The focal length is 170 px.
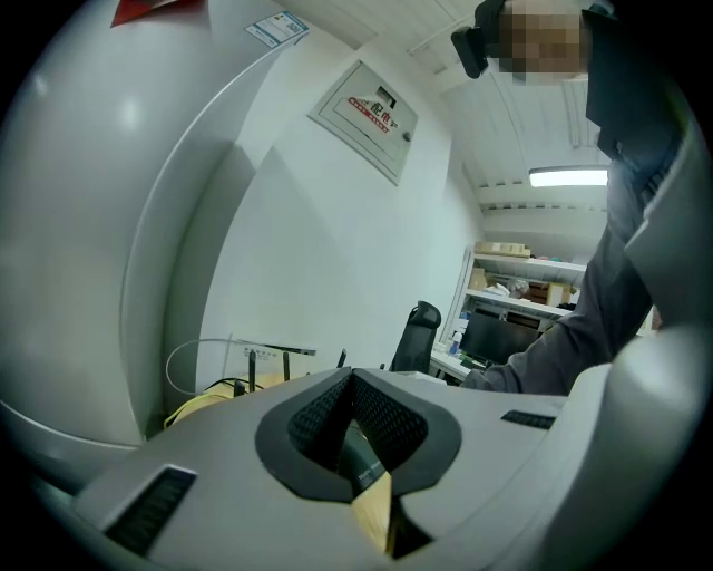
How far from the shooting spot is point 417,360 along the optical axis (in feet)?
3.674

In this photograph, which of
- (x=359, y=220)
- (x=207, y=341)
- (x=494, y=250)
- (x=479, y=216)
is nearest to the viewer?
(x=207, y=341)

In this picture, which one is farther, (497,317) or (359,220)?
(497,317)

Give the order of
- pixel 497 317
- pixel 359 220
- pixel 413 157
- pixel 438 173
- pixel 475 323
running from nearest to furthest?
1. pixel 359 220
2. pixel 413 157
3. pixel 438 173
4. pixel 475 323
5. pixel 497 317

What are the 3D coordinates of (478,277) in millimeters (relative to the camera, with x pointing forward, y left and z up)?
(1665, -1403, 68)

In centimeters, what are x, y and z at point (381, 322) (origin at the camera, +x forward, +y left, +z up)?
(80.8, -13.0, -19.6)

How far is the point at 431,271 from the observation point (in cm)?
142.7

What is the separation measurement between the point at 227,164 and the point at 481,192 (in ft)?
9.541

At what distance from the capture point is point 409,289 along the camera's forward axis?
0.894 meters

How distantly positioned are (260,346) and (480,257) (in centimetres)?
217.9

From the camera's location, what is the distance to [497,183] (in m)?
1.737

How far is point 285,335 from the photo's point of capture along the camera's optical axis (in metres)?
0.550

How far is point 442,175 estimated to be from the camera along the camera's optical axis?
95.6 cm

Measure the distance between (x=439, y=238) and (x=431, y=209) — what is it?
61.4 centimetres

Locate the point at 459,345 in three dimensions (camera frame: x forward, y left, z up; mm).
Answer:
(1387, -985, -587)

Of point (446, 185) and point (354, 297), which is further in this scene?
point (446, 185)

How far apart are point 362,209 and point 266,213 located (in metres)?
0.365

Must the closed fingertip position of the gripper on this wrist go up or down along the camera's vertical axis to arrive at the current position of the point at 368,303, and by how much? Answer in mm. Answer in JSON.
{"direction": "down", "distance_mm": 39}

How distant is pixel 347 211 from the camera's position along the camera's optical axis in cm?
60.9

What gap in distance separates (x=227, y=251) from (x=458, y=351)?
5.965 ft

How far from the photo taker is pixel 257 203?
436 millimetres

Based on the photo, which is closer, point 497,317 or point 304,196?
point 304,196

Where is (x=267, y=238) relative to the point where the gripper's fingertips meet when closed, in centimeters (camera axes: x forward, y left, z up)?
(36.2, 27.4, 19.1)

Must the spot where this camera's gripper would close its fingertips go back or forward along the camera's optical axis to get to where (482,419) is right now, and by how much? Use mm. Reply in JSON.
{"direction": "back", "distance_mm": 69}

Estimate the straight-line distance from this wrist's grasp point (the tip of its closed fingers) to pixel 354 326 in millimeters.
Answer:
622

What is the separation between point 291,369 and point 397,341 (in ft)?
1.950

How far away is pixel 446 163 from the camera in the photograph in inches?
38.42
